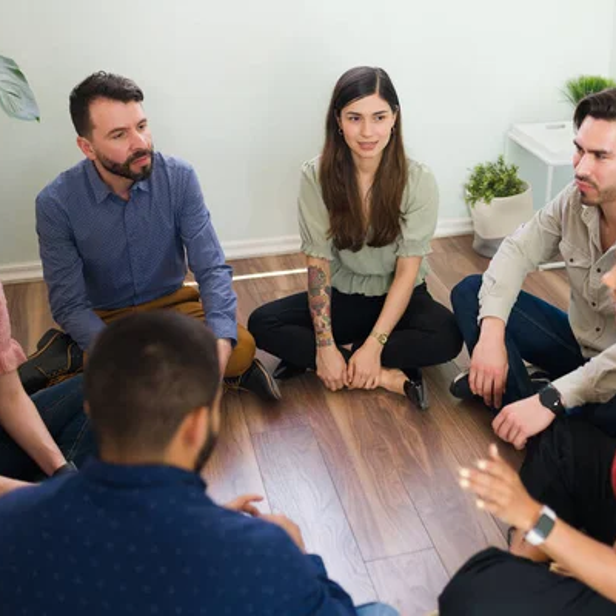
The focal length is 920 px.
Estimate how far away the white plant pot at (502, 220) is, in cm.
355.3
